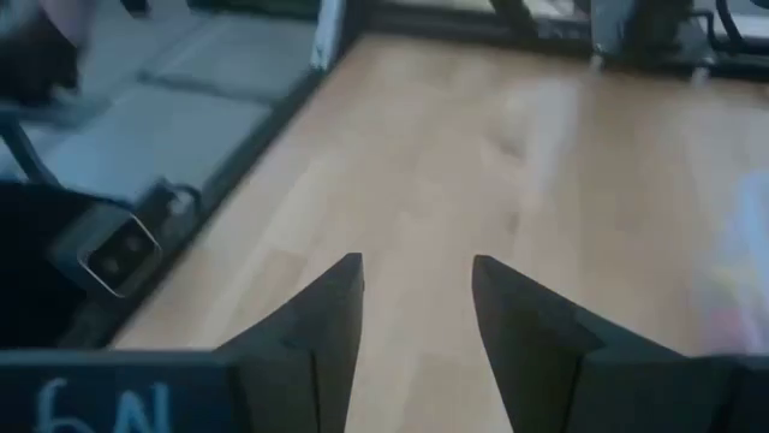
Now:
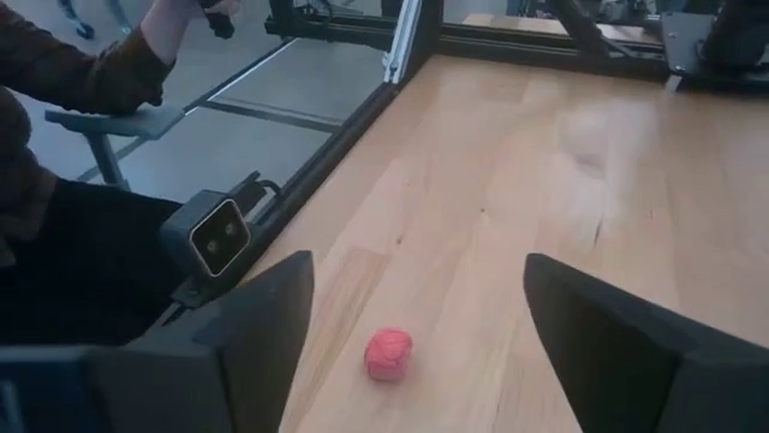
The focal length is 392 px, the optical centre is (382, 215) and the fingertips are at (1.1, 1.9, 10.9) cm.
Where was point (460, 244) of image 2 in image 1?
[380, 242]
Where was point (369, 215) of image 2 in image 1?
[290, 214]
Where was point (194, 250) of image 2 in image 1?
[90, 273]
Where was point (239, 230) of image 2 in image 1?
[146, 245]
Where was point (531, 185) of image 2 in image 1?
[454, 175]
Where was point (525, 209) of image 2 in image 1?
[446, 202]
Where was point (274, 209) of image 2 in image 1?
[192, 214]
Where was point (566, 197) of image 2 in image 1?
[486, 187]
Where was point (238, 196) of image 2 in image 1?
[144, 208]
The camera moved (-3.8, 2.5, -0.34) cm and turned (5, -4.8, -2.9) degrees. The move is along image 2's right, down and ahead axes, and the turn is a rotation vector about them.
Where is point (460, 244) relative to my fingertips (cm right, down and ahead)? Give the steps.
In image 1: (380, 242)
Lens distortion: small
Corrected for the turn = (380, 242) rotated by (-5, 4.8, 2.9) degrees = (411, 278)
Disparity in x = 411 - 460 = -49 px
Pixels from centre = 411 - 382 = 29 px
Depth = (focal length × move right - pixels from centre × move ahead) / disparity = (392 × (-3.8) - 29 × (-0.34)) / (-49) = (-1489.6 - (-9.86)) / (-49) = -1479.74 / (-49) = 30.2 cm
Right of the camera = (x - centre x) × depth / focal length = (460 - 382) × 30.2 / 392 = 6.0 cm
Down from the camera = (y - centre y) × depth / focal length = (244 - 215) × 30.2 / 392 = 2.2 cm
Offset = (right, down, depth) - fingertips = (6.0, 2.2, 30.2) - (1.1, 1.9, 10.9) = (4.9, 0.3, 19.3) cm
Is that point where the fingertips would close? no
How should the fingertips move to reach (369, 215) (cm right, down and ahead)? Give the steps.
In image 1: (290, 214)
Lens distortion: small
Corrected for the turn = (290, 214) rotated by (-5, 4.8, 2.9) degrees = (323, 244)
Disparity in x = 323 - 369 = -46 px
Pixels from centre = 323 - 382 = -59 px
Depth = (focal length × move right - pixels from centre × move ahead) / disparity = (392 × (-3.8) - (-59) × (-0.34)) / (-46) = (-1489.6 - 20.06) / (-46) = -1509.66 / (-46) = 32.8 cm
Right of the camera = (x - centre x) × depth / focal length = (369 - 382) × 32.8 / 392 = -1.1 cm
Down from the camera = (y - centre y) × depth / focal length = (215 - 215) × 32.8 / 392 = 0.0 cm
Offset = (right, down, depth) - fingertips = (-1.1, 0.0, 32.8) - (1.1, 1.9, 10.9) = (-2.2, -1.9, 21.9) cm
Is that point where the fingertips would close? no
